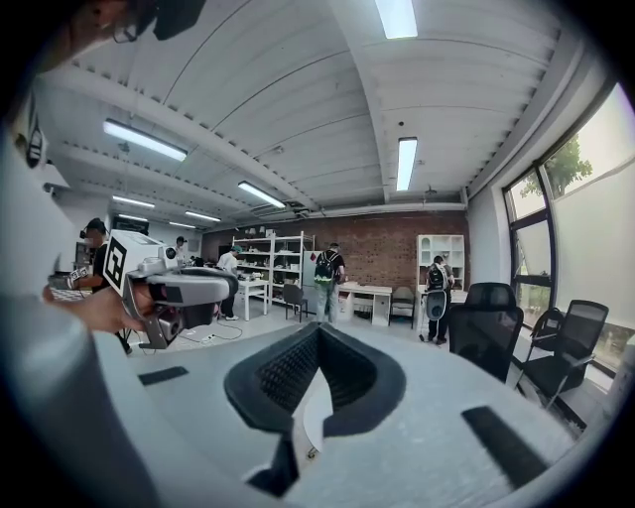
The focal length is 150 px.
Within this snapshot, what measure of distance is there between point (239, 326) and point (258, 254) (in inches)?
102.08

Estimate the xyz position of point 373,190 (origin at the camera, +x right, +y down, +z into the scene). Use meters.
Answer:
(1.341, -1.362, 3.347)

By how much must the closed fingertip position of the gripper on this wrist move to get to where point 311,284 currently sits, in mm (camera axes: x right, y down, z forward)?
(-157, 869, 3621)

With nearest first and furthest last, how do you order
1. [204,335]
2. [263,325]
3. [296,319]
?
[204,335] → [263,325] → [296,319]

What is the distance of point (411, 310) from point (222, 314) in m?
4.340

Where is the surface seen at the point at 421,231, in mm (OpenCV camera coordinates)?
(2516, -393, 3215)

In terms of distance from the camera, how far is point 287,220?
502.3 cm

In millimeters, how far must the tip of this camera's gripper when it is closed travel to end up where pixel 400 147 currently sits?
1985

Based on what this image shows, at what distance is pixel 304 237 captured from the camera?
4.041 m

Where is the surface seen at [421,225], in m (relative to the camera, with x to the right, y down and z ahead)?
(2.529, -0.540, 3.223)

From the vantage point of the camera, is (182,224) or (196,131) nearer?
(196,131)

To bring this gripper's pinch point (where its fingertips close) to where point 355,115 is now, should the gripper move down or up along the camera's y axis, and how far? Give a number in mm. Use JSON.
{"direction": "up", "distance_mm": 1625}

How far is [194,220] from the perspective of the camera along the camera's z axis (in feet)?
17.007

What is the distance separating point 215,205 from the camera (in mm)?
4765

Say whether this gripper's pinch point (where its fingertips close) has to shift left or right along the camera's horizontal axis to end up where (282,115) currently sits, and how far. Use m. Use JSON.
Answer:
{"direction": "left", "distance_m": 0.427}

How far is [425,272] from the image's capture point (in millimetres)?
2993

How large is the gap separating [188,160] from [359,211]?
398.4cm

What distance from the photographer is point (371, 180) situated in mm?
2876

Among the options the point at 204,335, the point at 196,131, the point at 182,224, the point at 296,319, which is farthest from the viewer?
the point at 182,224

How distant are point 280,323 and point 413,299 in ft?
9.823

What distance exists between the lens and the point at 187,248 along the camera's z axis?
5263 mm

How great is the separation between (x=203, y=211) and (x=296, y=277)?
4.781 m

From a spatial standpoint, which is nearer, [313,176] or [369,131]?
[369,131]

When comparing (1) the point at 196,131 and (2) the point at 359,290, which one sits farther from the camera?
(2) the point at 359,290

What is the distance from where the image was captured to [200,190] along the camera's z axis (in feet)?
11.151

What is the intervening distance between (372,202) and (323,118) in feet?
9.432

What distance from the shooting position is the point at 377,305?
3.158 meters
